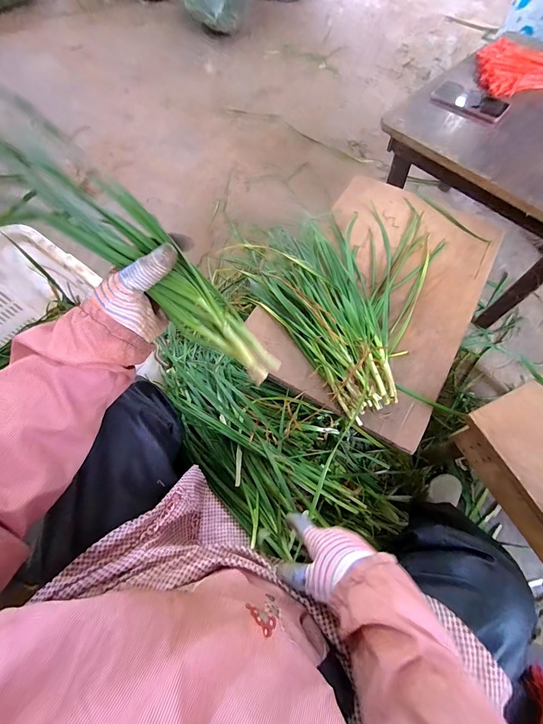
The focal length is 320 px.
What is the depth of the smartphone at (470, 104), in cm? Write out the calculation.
Opposite edges: (434, 90), (503, 115)
Real size across the view ≈ 17.6 cm
Size in pixels = √((503 - 434)² + (115 - 90)²) = 73 px
Depth = focal length × real size / size in pixels = 320 × 17.6 / 73 = 77.2 cm
